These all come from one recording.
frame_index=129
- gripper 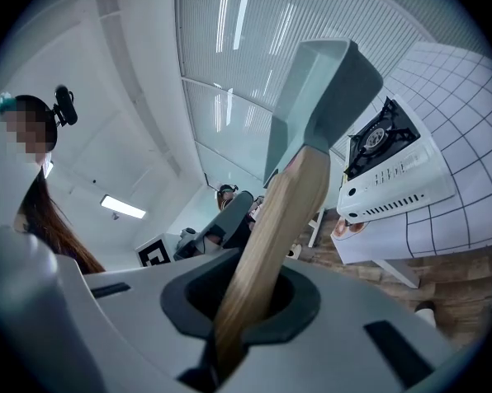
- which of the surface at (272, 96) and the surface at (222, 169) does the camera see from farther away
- the surface at (222, 169)
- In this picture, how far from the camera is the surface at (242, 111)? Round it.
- 106 cm
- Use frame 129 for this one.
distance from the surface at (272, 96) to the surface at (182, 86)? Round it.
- 108 cm
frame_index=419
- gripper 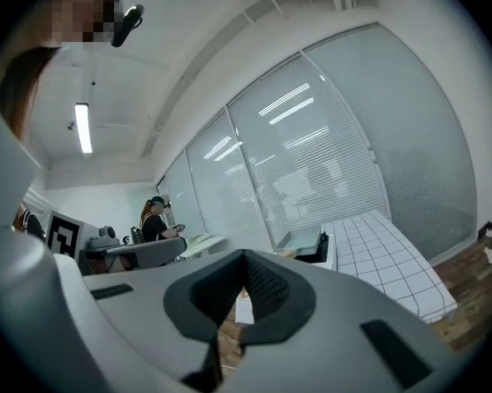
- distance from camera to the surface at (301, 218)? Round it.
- 105 cm
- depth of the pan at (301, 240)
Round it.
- 53 cm
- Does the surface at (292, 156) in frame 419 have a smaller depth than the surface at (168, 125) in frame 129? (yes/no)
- yes
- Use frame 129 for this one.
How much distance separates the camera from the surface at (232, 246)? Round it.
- 20 cm
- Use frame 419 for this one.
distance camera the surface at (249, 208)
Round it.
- 137 cm
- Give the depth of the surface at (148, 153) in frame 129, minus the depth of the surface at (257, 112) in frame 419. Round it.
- 120 cm
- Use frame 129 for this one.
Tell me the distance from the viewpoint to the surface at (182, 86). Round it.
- 105 cm
